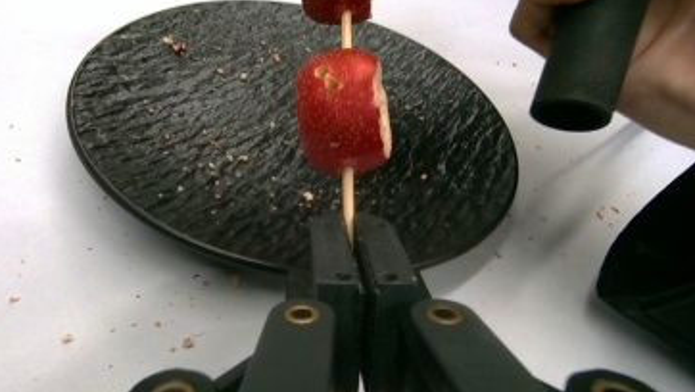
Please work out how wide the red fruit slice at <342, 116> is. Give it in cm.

2.0 centimeters

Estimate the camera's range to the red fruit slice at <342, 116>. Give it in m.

0.092 meters

